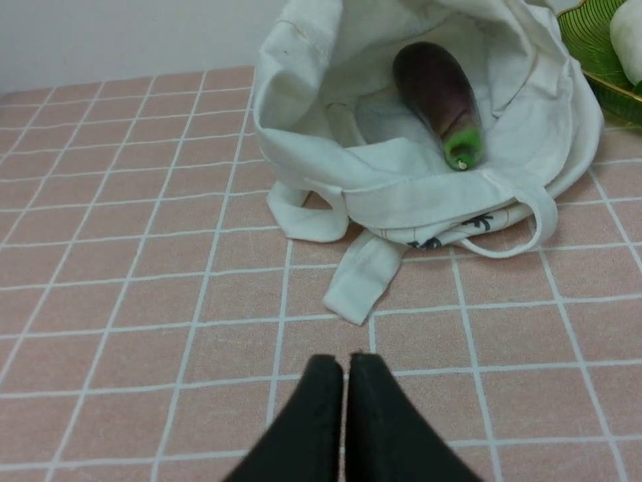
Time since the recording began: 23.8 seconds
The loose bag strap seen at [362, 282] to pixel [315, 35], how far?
13.4 centimetres

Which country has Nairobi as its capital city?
Kenya

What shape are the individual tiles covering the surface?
The tiles are square.

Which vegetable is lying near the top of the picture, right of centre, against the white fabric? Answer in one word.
Eggplant

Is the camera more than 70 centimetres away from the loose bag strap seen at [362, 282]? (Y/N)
N

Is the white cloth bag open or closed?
Open

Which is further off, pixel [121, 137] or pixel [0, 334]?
pixel [121, 137]

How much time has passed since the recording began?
23.8 seconds have passed since the recording began.

